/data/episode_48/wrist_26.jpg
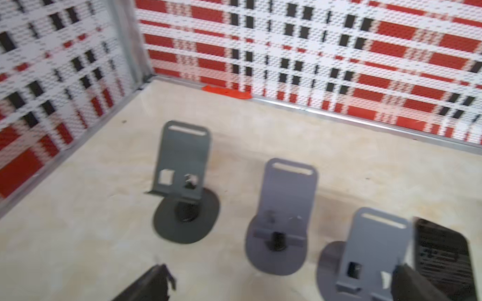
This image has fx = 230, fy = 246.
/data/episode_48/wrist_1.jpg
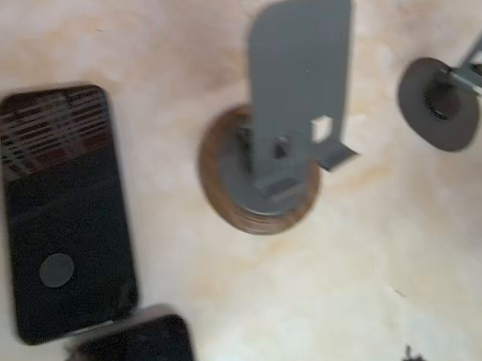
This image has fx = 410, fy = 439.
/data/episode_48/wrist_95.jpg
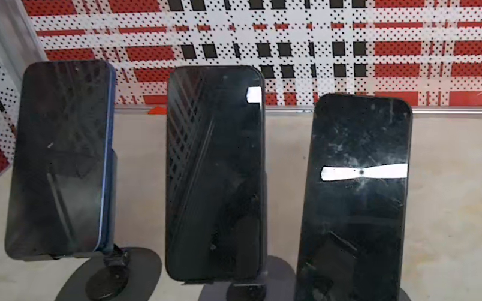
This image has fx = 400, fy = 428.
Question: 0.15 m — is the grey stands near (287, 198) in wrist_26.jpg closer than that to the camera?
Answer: No

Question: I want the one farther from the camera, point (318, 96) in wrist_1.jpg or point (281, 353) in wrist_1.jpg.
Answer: Looks like point (281, 353) in wrist_1.jpg.

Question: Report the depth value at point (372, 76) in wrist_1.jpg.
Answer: 0.36 m.

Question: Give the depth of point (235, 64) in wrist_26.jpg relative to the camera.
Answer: The depth is 0.54 m.

